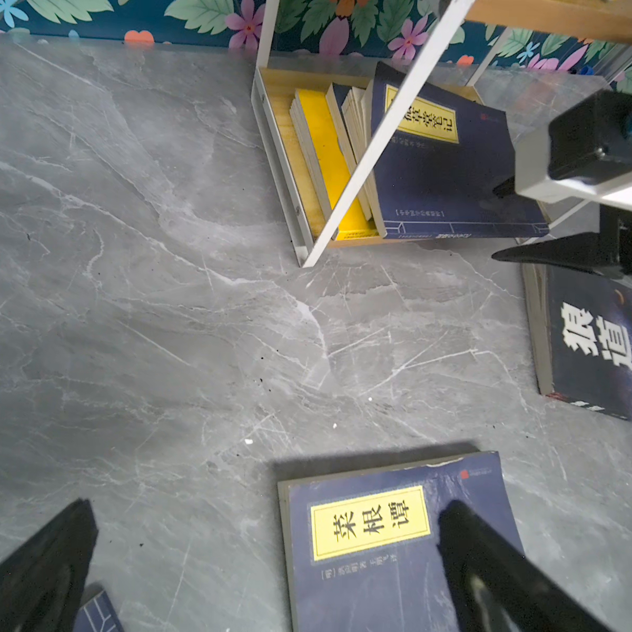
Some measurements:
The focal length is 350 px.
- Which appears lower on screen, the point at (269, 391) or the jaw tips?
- The jaw tips
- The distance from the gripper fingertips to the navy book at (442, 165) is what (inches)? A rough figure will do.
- Approx. 12 inches
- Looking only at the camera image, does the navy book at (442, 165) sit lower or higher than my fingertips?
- Higher
